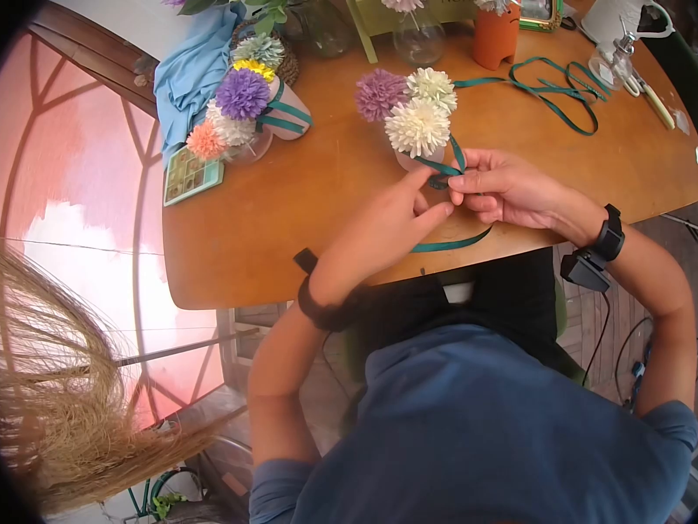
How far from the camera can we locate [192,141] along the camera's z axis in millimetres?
316

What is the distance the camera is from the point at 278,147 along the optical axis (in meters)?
0.409

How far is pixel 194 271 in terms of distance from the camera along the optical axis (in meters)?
0.448

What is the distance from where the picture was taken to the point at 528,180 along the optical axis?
20.6cm

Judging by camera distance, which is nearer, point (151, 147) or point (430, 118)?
point (430, 118)

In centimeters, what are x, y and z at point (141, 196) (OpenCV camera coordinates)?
(-87.3, -27.3, 85.4)

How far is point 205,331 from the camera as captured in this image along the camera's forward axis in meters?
1.300

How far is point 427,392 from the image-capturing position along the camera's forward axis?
302 mm

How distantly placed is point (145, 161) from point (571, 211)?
1.342 m

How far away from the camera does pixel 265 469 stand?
0.696 ft

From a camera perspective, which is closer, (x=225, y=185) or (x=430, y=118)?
(x=430, y=118)

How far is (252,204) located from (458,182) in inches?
12.51

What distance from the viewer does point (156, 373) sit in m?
0.879

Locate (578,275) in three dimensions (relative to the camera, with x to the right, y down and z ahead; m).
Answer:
(0.252, 0.015, 0.216)

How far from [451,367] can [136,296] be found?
112.6cm

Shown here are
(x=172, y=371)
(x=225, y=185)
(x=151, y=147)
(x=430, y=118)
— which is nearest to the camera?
(x=430, y=118)

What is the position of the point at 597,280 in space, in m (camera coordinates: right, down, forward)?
(0.281, 0.020, 0.208)

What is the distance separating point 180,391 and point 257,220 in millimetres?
1122

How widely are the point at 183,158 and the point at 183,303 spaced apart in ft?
0.985

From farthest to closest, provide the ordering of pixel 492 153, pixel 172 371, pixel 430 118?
pixel 172 371
pixel 492 153
pixel 430 118

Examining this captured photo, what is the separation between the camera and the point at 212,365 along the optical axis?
1.277 meters

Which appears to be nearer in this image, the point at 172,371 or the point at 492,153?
the point at 492,153

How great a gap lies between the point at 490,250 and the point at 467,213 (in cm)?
5.5
